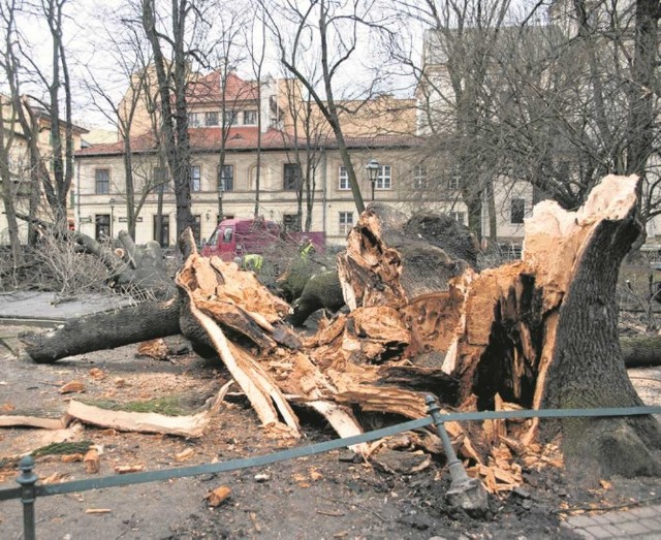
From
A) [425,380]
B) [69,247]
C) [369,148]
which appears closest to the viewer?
[425,380]

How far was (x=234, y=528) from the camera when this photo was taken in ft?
9.45

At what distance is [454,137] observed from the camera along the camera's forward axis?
47.1ft

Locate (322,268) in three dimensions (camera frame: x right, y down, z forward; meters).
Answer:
(-0.13, -0.02, 10.58)

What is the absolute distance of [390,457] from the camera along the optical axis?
3.59 m

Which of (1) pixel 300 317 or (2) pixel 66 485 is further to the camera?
(1) pixel 300 317

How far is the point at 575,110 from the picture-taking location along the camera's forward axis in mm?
11820

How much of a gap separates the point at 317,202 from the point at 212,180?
7.56 meters

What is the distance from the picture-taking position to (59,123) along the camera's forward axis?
2231 centimetres

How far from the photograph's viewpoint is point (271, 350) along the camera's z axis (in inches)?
218

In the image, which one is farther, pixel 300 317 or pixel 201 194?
pixel 201 194

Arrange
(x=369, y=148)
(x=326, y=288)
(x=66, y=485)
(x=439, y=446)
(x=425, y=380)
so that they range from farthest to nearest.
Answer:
(x=369, y=148) → (x=326, y=288) → (x=425, y=380) → (x=439, y=446) → (x=66, y=485)

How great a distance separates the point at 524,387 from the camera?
4227mm

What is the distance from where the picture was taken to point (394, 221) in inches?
276

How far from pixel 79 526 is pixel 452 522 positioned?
176 centimetres

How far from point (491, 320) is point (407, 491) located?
1453 millimetres

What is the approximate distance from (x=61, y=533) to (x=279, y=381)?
2370mm

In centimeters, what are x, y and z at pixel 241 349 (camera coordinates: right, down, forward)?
(-81, 72, 560)

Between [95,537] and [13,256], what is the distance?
38.8 ft

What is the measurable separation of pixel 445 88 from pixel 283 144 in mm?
23841

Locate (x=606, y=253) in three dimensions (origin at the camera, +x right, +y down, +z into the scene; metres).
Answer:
(1.75, -0.10, 3.89)

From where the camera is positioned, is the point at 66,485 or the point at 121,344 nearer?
the point at 66,485

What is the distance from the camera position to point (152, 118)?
26.7m
